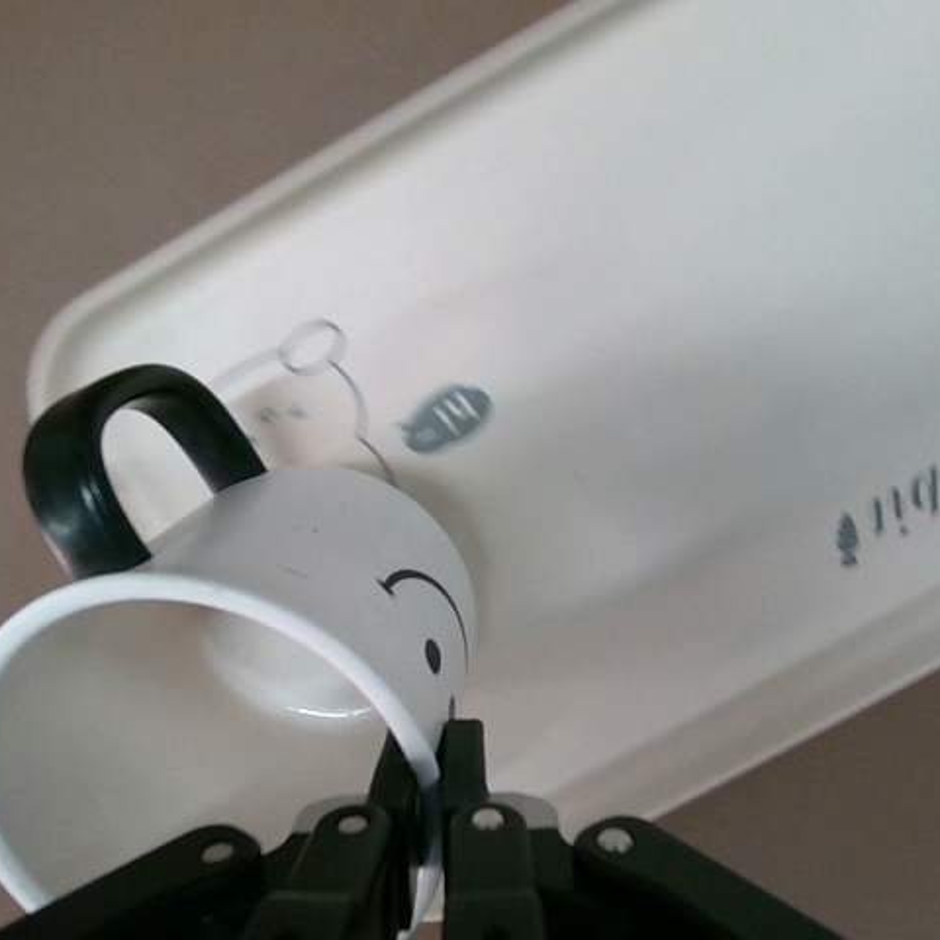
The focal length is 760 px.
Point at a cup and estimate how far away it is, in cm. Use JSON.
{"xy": [220, 670], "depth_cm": 20.1}
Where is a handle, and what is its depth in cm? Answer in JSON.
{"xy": [85, 527], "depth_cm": 11.6}
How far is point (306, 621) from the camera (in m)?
0.124
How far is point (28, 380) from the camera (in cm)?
22.4
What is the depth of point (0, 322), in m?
0.221
